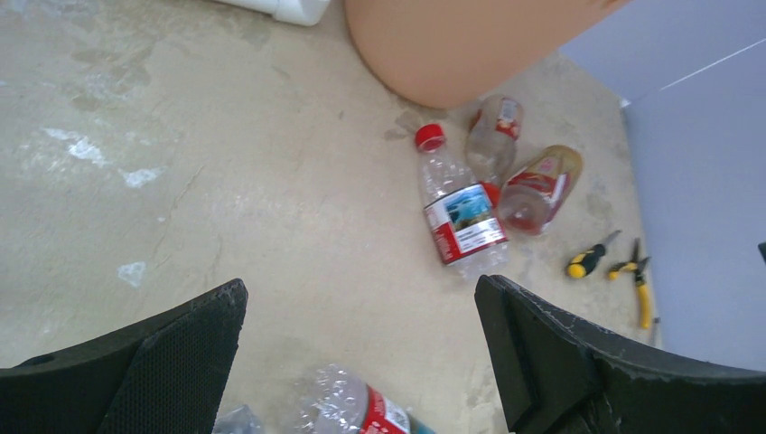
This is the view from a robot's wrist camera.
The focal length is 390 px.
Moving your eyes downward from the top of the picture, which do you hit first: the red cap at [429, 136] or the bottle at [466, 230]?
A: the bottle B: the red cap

B

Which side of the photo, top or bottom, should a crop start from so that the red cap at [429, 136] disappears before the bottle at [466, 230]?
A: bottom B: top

B

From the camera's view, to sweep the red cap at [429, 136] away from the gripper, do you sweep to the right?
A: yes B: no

A

